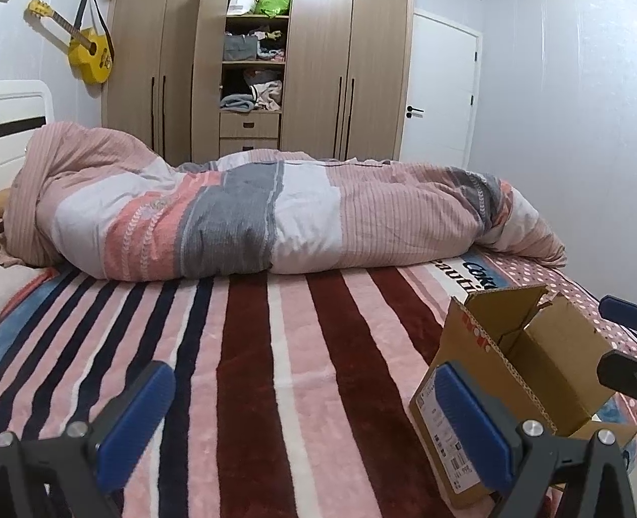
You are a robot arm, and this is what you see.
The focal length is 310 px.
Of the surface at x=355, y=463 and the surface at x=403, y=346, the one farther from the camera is the surface at x=403, y=346.
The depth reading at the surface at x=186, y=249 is 0.54 m.
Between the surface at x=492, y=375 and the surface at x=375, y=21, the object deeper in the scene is the surface at x=375, y=21.
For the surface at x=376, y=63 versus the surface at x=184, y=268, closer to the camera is the surface at x=184, y=268.
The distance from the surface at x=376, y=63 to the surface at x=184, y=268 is 1.97 m.
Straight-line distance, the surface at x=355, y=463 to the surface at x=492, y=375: 0.18 m.
